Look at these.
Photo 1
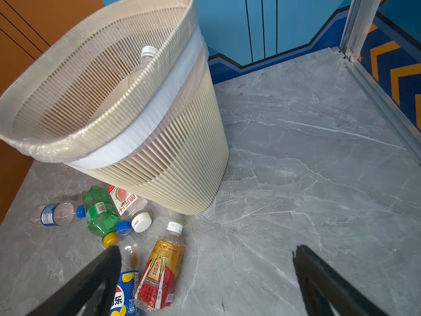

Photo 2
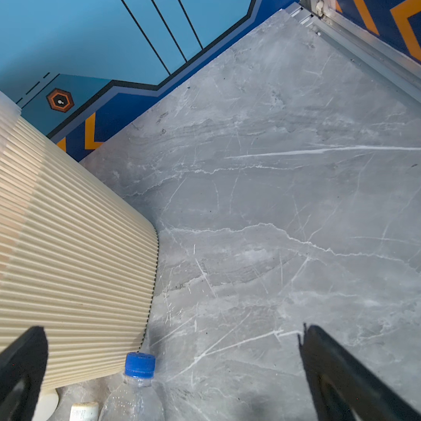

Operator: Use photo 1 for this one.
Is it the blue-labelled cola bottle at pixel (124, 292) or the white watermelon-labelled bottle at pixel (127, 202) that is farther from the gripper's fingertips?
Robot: the white watermelon-labelled bottle
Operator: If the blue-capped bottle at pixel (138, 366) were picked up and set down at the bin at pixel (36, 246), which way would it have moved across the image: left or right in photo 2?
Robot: left
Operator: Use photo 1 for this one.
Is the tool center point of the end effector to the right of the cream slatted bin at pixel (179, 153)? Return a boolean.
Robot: true
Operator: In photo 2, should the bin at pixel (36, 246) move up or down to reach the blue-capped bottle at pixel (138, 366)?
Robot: down
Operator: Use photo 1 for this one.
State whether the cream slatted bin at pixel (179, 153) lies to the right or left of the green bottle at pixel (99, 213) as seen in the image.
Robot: right
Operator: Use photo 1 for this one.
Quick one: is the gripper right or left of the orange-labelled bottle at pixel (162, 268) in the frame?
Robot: right
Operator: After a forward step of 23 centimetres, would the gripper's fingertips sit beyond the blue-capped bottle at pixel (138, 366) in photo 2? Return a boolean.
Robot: true
